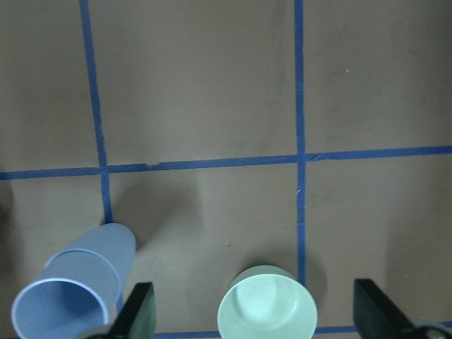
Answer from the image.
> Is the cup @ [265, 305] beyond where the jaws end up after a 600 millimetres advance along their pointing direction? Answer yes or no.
no
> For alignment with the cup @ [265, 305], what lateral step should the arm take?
right 38 millimetres
